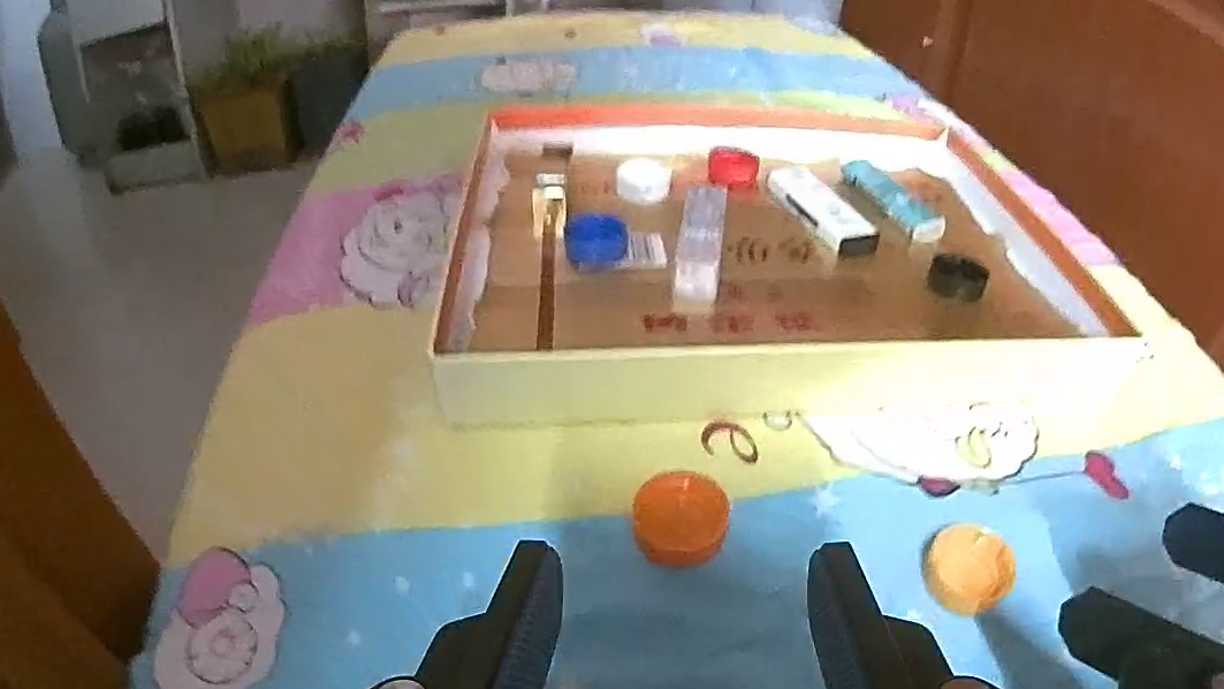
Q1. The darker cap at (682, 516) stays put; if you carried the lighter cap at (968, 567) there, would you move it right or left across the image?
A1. left

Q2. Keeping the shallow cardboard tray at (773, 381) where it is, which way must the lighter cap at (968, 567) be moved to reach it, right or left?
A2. left

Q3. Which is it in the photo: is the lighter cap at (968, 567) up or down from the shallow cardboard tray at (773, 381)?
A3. down

